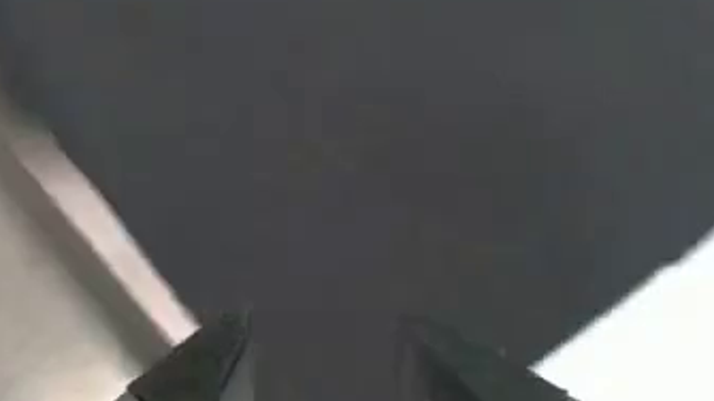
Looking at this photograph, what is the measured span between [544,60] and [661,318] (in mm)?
97

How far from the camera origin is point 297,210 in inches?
9.61

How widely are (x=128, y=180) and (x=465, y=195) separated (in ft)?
0.391

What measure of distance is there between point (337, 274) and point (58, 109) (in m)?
0.117

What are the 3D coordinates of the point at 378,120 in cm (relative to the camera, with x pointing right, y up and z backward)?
(0.6, 2.8, -24.8)

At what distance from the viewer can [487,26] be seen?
25.2cm

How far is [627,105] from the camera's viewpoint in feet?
0.831

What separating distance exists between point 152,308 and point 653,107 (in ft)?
0.613

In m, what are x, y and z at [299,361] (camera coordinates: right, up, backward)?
(-0.007, -0.019, -0.082)

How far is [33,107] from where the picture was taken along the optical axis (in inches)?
9.32

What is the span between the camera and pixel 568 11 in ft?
0.833

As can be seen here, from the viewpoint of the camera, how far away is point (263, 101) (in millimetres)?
245

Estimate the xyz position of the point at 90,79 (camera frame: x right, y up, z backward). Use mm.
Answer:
(-97, 44, -240)

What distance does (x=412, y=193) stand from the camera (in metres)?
0.247

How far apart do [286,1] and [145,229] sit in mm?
96

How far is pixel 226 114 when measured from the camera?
0.244 meters

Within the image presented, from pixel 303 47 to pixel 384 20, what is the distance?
30mm

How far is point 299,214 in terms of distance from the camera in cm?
24.4
